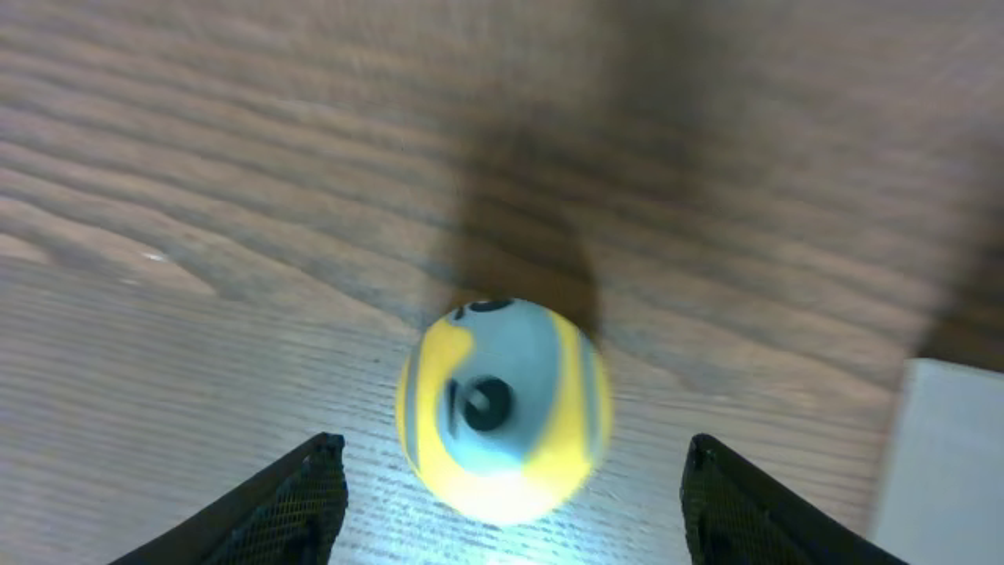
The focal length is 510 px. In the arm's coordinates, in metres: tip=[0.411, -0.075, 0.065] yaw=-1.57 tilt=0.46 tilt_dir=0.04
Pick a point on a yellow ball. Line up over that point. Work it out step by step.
Yellow ball: pixel (504, 391)
Spot straight below the gripper: (502, 434)
Gap right in the image: about 0.000 m
Gap up in the image: about 0.009 m
Image right, in the arm's axes = (cos(yaw), sin(yaw)) = (cos(-1.57), sin(-1.57)) = (0.001, -1.000)
Image up, in the arm's axes = (-sin(yaw), cos(yaw)) = (1.000, 0.001)
Move = gap right * image right + gap up * image up = 0.000 * (0.001, -1.000) + 0.009 * (1.000, 0.001) = (0.009, 0.000) m
Goal = tip + move = (0.411, -0.075) + (0.009, 0.000) = (0.420, -0.075) m
Length of the move = sqrt(0.009^2 + 0.000^2) = 0.009 m
Lined up to begin with (within 0.02 m)? 0.009 < 0.02, so yes
